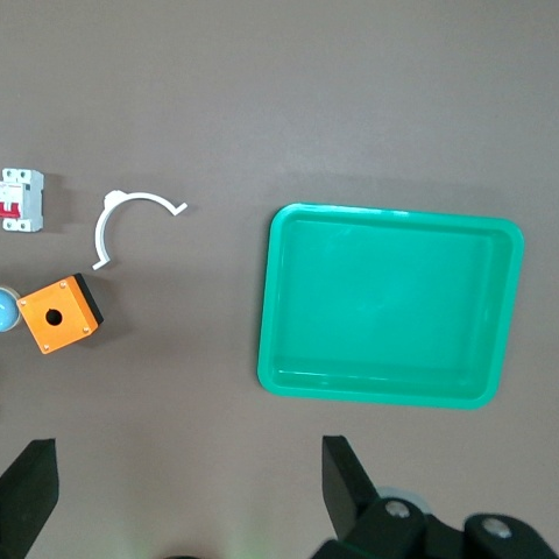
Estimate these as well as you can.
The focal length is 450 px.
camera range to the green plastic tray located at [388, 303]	62.3 cm
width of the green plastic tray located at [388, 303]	32.6 cm
